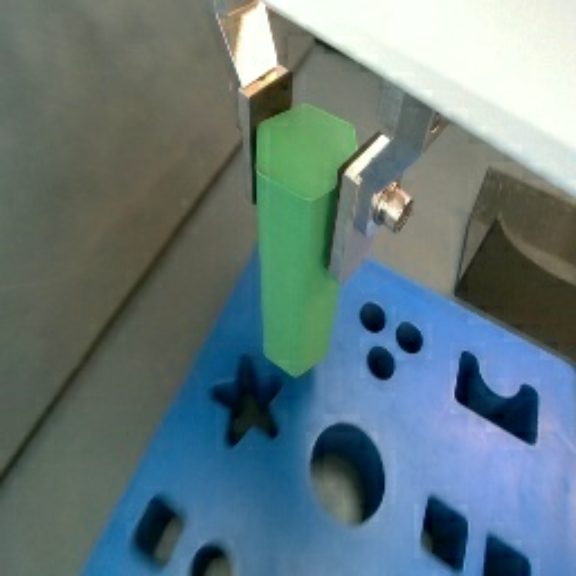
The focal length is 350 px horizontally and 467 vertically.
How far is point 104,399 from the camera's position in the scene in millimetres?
268

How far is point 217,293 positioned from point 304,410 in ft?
0.428

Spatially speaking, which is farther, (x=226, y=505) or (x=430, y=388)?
(x=430, y=388)

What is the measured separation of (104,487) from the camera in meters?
0.241

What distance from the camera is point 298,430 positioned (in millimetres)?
213

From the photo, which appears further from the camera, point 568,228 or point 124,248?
point 568,228

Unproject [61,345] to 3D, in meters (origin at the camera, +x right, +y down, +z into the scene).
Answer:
(-0.166, 0.031, 0.264)

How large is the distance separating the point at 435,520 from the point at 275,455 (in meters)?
0.103

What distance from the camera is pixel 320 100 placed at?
0.447 meters

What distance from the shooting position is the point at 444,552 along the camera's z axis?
0.209 m

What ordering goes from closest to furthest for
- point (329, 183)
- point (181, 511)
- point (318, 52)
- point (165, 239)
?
point (329, 183)
point (181, 511)
point (165, 239)
point (318, 52)

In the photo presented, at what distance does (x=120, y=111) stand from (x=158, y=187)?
0.186 feet

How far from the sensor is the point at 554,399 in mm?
229

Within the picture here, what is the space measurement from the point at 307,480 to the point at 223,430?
5.4cm

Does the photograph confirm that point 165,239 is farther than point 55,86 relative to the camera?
Yes

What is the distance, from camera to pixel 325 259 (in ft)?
0.481

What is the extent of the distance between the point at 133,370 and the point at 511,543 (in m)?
0.265

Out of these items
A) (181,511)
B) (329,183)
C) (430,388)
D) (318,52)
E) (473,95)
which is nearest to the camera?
(473,95)

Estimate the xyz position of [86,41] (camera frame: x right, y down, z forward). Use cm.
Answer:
(-14.1, -13.6, 25.3)

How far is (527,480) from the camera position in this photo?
206mm

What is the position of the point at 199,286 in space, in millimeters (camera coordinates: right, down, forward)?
(-73, -2, 316)

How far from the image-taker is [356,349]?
0.238 meters

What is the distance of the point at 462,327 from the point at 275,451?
148 millimetres
